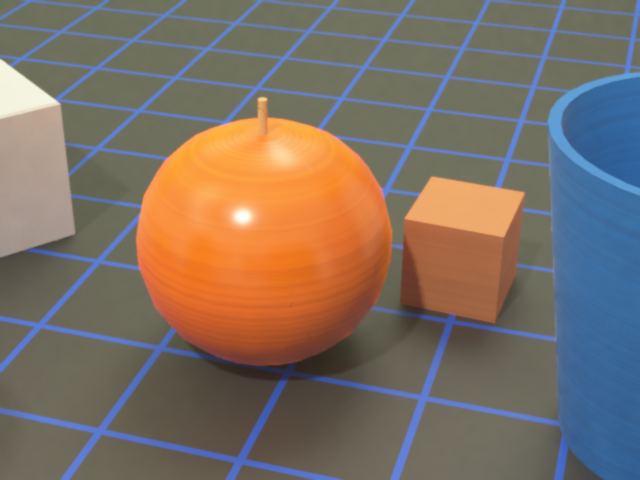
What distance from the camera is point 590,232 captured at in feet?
0.82

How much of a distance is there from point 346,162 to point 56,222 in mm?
127

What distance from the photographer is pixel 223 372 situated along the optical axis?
32.5 cm

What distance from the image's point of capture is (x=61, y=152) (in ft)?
1.23

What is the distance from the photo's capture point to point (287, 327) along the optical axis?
297mm

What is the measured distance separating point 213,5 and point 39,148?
0.866 feet

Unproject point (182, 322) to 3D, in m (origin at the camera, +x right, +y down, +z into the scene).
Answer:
(-0.037, 0.022, 0.305)

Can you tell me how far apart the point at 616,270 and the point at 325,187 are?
0.270ft

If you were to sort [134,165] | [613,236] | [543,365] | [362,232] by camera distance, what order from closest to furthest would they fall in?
[613,236] → [362,232] → [543,365] → [134,165]

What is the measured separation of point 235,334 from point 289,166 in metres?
0.05

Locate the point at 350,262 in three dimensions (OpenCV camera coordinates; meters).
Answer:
(0.008, 0.006, 0.298)

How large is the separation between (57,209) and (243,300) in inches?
4.68

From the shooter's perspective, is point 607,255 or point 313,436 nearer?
point 607,255

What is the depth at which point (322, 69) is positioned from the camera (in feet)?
1.75

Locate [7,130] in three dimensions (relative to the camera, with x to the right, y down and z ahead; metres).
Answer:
(-0.100, -0.035, 0.361)

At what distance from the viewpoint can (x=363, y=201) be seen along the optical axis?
11.94 inches

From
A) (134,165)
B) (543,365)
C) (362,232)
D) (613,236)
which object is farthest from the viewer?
(134,165)

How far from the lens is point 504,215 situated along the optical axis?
13.57 inches

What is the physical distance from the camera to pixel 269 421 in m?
0.31

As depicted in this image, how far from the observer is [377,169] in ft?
1.45

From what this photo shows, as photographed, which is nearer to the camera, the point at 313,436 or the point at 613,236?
the point at 613,236

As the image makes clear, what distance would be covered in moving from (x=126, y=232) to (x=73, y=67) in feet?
0.54
